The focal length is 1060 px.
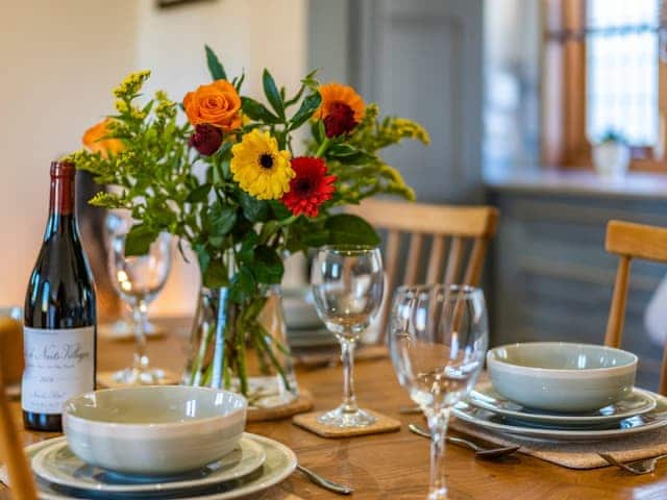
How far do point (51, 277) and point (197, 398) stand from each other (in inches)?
10.9

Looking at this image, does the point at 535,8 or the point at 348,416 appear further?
the point at 535,8

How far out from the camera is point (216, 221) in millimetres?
1275

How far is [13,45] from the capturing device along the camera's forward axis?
380 cm

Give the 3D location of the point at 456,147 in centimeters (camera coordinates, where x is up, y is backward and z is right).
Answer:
(37, -385, 45)

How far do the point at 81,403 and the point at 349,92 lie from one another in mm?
520

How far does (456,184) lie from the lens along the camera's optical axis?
3846mm

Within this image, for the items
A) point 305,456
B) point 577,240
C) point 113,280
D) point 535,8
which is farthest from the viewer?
point 535,8

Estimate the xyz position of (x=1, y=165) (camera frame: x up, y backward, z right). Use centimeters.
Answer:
(30, -380, -119)

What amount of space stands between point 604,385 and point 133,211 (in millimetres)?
576

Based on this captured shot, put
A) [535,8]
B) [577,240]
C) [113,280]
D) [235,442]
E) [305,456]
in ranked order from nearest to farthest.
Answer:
[235,442]
[305,456]
[113,280]
[577,240]
[535,8]

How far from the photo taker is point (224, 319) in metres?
1.32

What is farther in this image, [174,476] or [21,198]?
[21,198]

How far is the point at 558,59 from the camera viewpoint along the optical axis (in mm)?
4156

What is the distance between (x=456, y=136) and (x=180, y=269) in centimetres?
111

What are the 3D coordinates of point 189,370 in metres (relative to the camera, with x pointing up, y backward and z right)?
(-0.15, -1.35, -0.18)

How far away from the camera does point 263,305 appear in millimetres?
1344

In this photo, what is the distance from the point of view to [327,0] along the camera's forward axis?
3.45 meters

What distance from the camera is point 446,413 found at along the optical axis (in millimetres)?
883

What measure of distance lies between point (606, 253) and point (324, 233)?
2227mm

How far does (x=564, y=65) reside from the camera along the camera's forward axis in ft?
13.6

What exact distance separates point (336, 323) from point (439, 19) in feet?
8.87
